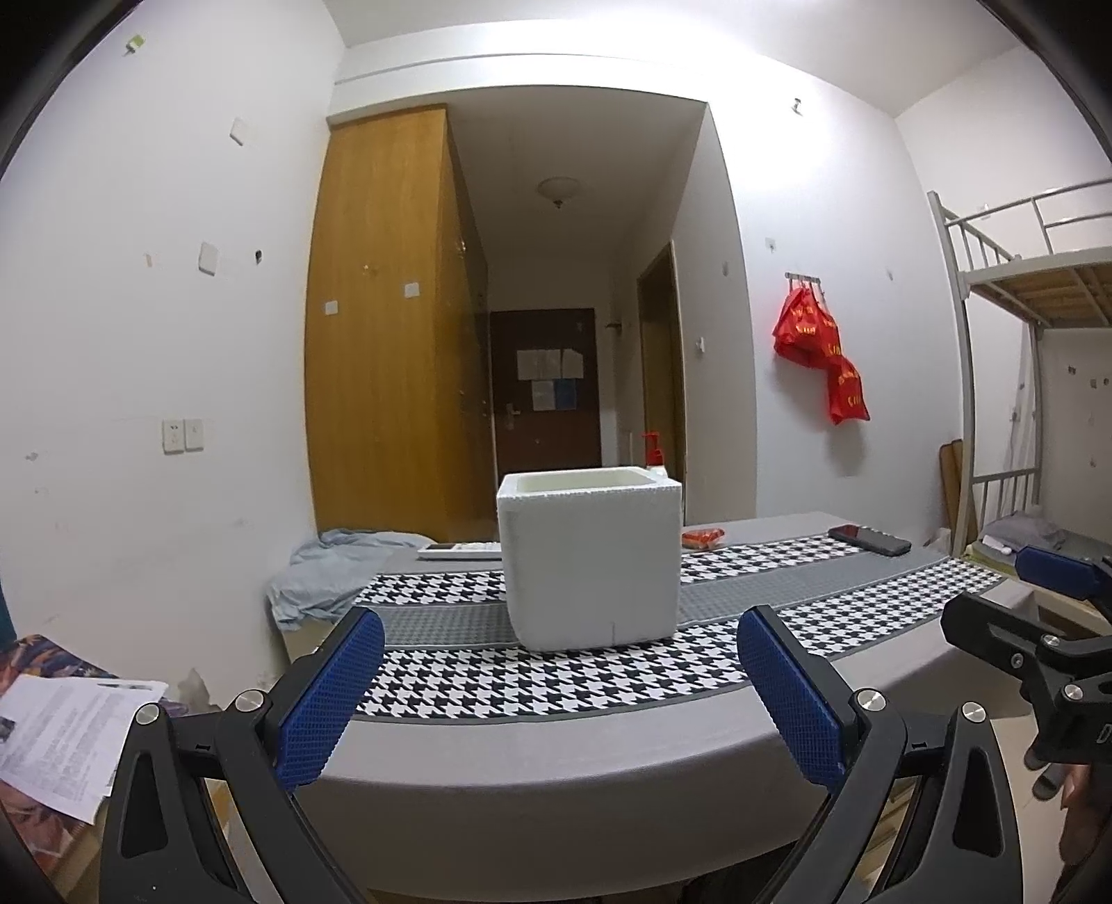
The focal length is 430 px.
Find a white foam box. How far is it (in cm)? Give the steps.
Location: (589, 541)
Edge pixels: (504, 564), (680, 553)
Apparent size = sqrt((680 - 504)^2 + (564 - 553)^2) = 176 px
True size: about 16.7 cm
Distance = focal length * true size / apparent size = 430 * 16.7 / 176 = 40.8 cm
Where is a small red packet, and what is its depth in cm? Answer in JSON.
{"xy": [708, 538], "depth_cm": 69.3}
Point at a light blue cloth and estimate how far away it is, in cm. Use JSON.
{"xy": [333, 566], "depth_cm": 133.0}
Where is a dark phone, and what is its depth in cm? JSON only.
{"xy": [874, 541], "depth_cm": 59.4}
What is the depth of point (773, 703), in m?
0.085
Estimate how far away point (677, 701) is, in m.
0.311
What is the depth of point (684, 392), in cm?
239.3
